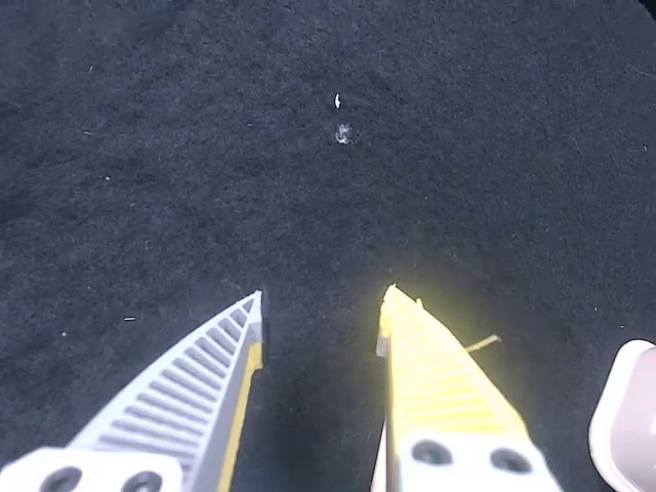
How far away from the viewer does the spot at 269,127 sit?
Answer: Approximately 19.4 cm.
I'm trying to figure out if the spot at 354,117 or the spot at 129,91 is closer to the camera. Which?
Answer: The spot at 129,91.
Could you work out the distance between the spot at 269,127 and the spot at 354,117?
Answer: Approximately 4.1 cm.
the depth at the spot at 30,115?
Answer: Approximately 16.3 cm.
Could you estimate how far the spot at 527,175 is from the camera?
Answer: Approximately 23.7 cm.
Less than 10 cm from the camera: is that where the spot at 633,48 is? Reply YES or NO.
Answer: NO.
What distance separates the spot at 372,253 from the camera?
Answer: Approximately 19.3 cm.
